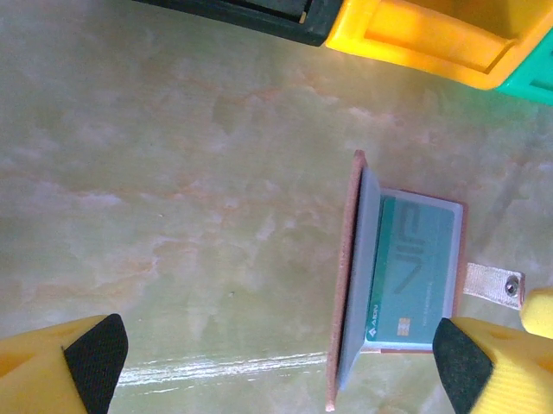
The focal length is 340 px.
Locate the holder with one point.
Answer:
(350, 259)

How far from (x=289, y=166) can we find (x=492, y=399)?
5.59 inches

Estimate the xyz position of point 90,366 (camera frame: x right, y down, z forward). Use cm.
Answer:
(-4.3, 3.7, 7.8)

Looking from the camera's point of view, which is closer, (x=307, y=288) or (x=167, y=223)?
(x=167, y=223)

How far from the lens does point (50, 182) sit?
15.0 cm

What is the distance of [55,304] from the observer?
0.15 meters

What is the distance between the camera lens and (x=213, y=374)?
17.6 cm

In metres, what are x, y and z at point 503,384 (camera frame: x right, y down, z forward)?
(0.045, 0.036, 0.067)

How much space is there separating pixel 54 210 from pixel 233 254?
3.36 inches

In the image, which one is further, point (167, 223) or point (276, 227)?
point (276, 227)

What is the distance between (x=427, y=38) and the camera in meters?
0.18

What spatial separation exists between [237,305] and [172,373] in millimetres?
45

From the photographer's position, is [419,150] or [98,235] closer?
[98,235]

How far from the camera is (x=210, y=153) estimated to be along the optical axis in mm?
176

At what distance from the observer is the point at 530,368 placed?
0.202ft

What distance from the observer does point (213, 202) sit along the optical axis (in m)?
0.18

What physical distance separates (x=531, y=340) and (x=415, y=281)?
0.14 metres

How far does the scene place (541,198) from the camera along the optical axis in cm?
27.0
